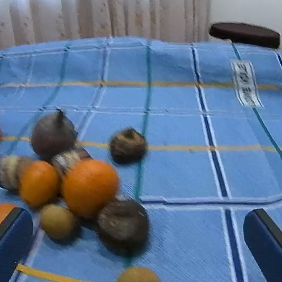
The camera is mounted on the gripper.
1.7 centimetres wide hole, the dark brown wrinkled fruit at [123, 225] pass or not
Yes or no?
no

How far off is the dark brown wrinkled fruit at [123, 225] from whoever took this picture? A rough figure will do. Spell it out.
seventeen centimetres

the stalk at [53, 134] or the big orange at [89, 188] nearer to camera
the big orange

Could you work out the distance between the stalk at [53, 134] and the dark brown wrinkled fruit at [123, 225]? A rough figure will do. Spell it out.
twelve centimetres

